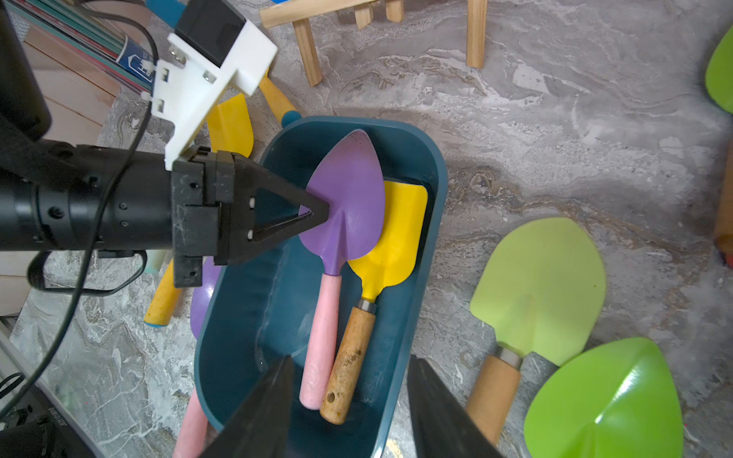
Depth of the yellow shovel near (x=385, y=268) from the viewer? Roughly is fine. Say it as you would aloud.
=> Twenty-two centimetres
The pink handle near (x=322, y=344) on the left side of the tool? (yes/no)
=> Yes
Specify the displacement of the fingertips to the purple shovel near (x=347, y=180), resolved along the gripper's left-right, up-down and forward-back axes. Roughly is fine. Say it as you would aloud.
=> One centimetre to the left, two centimetres up, fifteen centimetres forward
Suppose you drive the end effector forward by 5 centimetres. Would you still come up short of the pink handle near (x=322, y=344)? (yes/no)
=> Yes
What left-right shift would put the TCP in line with the yellow shovel near (x=385, y=268)? Roughly is fine. Say it as you would aloud.
=> Three centimetres to the right
